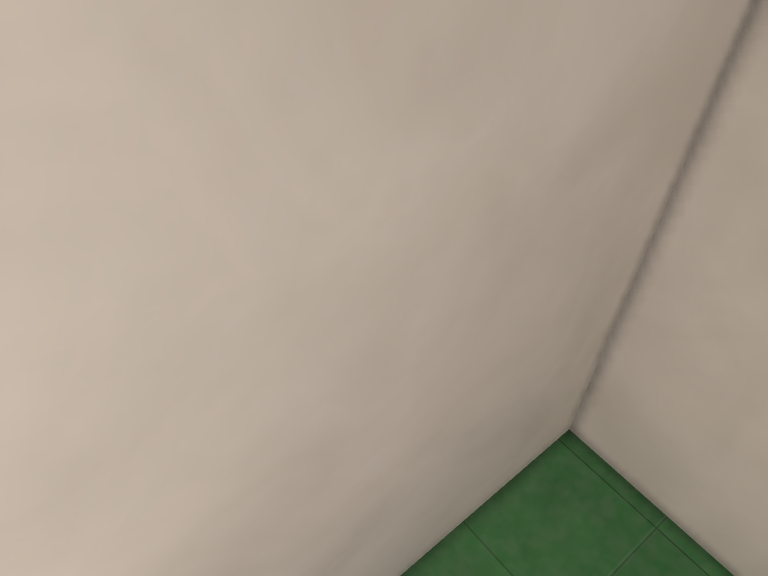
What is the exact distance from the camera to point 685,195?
126.6cm

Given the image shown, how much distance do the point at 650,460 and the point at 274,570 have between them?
3.628 ft

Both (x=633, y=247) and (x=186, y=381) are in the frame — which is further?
(x=633, y=247)

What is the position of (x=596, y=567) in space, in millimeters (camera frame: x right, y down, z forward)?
(561, 738, 1726)

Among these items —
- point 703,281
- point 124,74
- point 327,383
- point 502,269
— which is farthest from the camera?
point 703,281

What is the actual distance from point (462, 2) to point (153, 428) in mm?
510

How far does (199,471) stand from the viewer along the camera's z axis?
0.772 meters

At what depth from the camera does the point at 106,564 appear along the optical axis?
761 mm

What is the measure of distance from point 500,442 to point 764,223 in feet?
2.453

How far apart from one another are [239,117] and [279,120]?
39 millimetres

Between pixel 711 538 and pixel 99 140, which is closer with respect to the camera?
pixel 99 140

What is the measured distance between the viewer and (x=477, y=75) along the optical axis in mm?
667

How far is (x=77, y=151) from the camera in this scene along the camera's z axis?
43.6 centimetres

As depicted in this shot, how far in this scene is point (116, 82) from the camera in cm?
42.6

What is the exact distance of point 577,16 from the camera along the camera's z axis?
720mm

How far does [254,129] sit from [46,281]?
19.4cm

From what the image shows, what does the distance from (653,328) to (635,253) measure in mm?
233

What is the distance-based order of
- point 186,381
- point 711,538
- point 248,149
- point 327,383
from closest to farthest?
1. point 248,149
2. point 186,381
3. point 327,383
4. point 711,538

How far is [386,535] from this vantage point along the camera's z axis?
4.650 ft

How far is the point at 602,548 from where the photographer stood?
5.770 ft

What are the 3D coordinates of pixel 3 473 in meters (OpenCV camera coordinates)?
(-0.330, 0.161, 0.568)

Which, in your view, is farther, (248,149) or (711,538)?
(711,538)

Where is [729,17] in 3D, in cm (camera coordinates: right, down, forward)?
(51.7, -40.5, 97.9)
